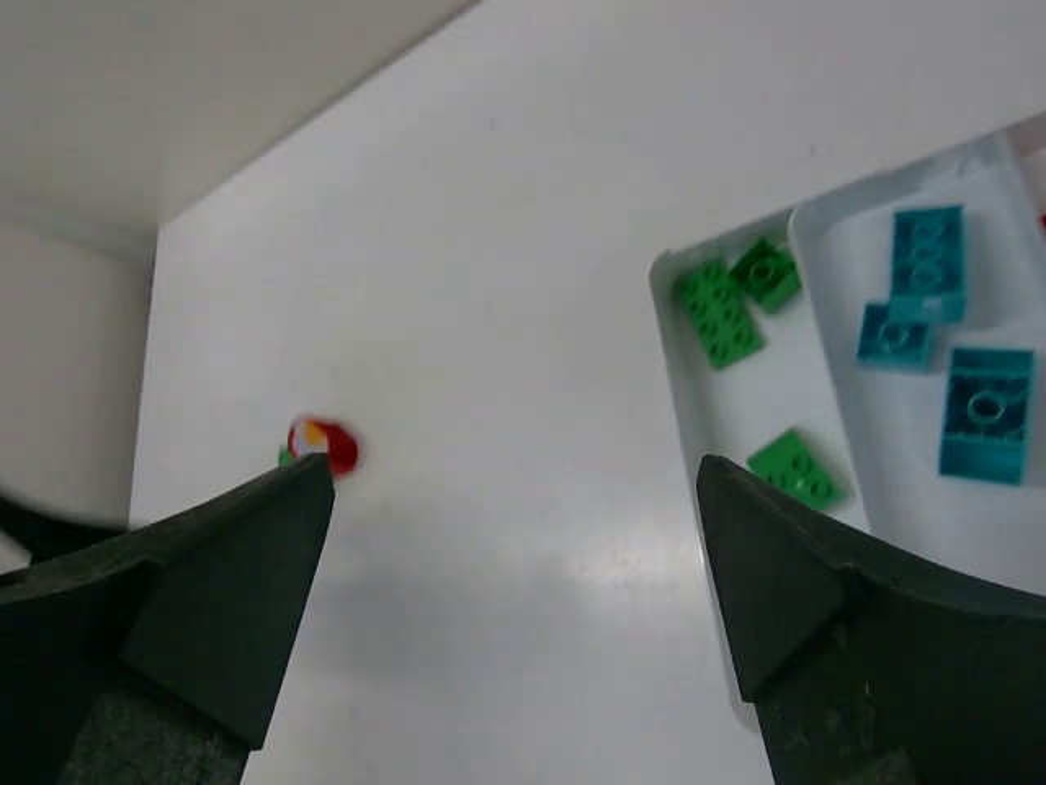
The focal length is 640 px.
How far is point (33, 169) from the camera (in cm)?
74.4
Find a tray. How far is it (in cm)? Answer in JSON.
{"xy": [983, 530], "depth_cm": 30.1}
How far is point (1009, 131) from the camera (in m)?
0.30
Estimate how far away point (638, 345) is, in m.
0.43
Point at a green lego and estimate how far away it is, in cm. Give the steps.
Position in the image: (706, 293)
Endpoints: (696, 270), (739, 358)
Apparent span = sqrt((739 - 696)^2 + (358 - 270)^2) = 98 px
Real span ≈ 6.1 cm
Distance = focal length * real span / apparent span = 640 * 6.1 / 98 = 39.8 cm
